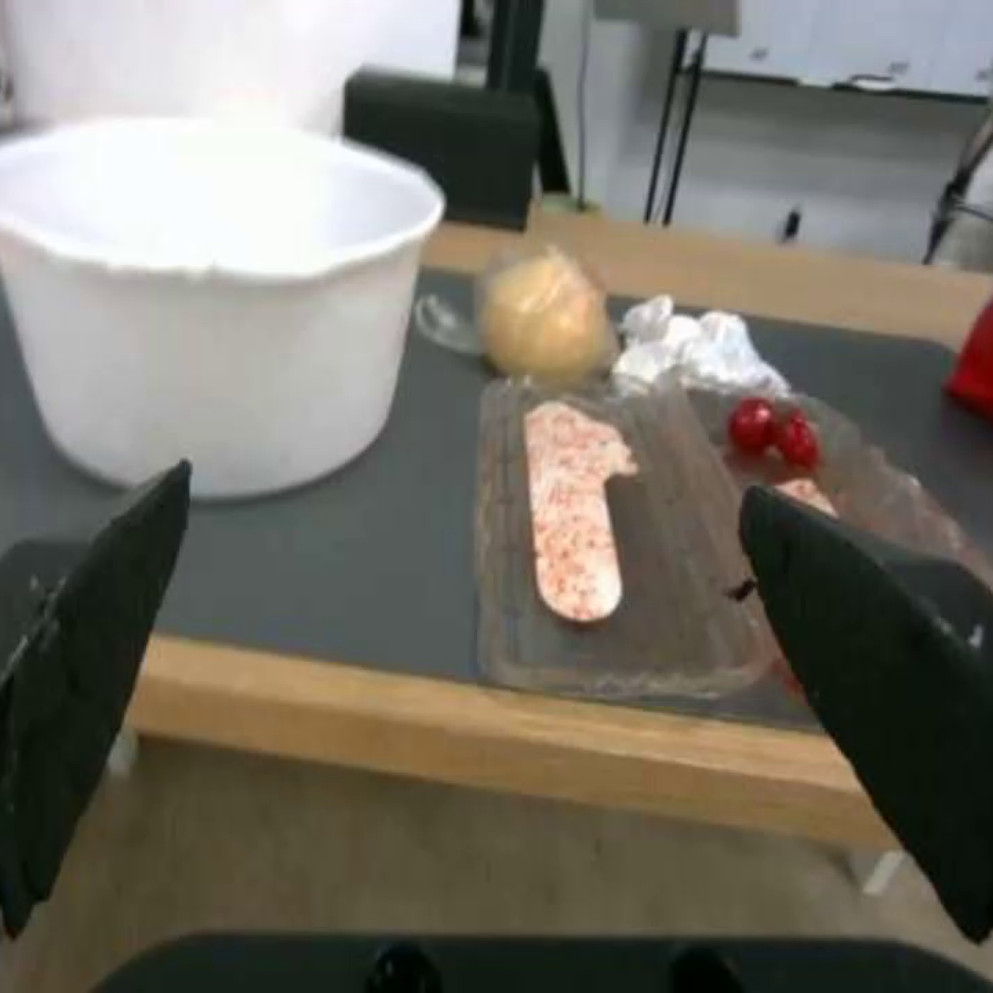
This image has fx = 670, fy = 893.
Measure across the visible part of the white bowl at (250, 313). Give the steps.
Real span ~ 17.0 cm
Edges: (5, 287), (404, 330)
Span in pixels = sqrt((404 - 5)**2 + (330 - 287)**2) = 401 px
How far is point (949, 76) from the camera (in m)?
2.617
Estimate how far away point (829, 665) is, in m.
0.097
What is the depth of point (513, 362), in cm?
41.6
